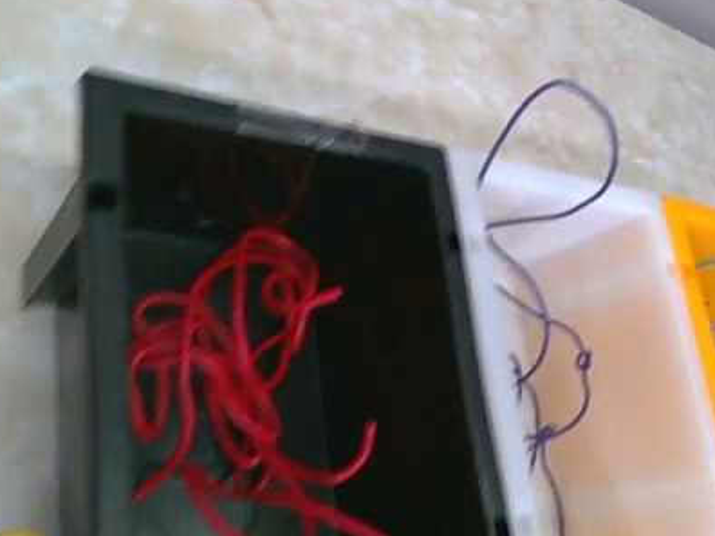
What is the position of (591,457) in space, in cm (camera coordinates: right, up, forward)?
(10.3, -8.4, 31.5)

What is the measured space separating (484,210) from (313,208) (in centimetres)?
6.6

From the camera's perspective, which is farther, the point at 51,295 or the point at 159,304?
the point at 159,304

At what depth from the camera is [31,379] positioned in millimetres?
215

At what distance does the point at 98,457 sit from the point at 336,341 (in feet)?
0.43

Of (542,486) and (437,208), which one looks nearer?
(437,208)

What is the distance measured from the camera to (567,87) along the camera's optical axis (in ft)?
1.47

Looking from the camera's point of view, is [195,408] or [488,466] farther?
[195,408]

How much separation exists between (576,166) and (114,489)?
0.35 metres

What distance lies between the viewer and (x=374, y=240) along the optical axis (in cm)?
25.3

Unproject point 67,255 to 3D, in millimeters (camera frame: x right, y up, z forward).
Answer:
(-77, 3, 184)

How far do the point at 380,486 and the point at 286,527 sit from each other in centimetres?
3.8

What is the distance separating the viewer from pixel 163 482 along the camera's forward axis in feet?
0.74

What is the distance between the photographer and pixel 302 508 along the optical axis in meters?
0.24

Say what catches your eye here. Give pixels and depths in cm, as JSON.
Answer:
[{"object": "white bin", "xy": [645, 415], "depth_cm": 29.7}, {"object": "black bin", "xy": [473, 470], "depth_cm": 20.7}]

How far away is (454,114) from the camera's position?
0.38 metres

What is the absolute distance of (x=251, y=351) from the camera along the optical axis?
0.849 feet

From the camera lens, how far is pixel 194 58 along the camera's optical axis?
29.3 centimetres
